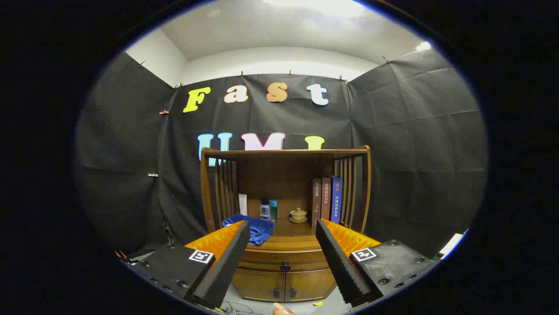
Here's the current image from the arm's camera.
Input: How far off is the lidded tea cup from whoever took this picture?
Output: 64.3 cm.
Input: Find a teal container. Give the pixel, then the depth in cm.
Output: <273, 209>, 66.5 cm
